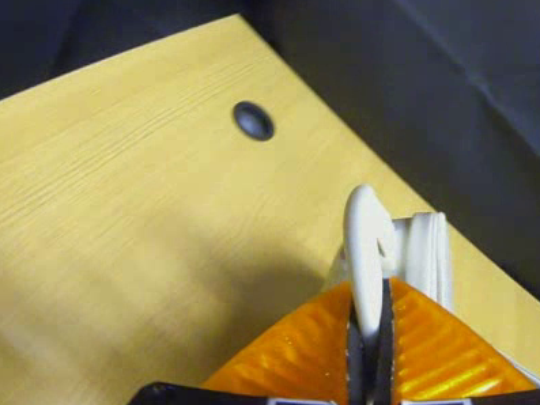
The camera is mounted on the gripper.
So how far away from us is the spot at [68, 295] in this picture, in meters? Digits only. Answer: 0.248
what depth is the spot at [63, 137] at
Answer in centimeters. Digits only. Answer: 29.6
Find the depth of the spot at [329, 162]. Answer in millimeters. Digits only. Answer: 483
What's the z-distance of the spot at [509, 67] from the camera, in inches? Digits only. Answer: 15.9
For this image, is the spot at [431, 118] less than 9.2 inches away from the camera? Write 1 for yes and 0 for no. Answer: 0
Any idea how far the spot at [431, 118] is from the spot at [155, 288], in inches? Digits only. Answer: 15.1
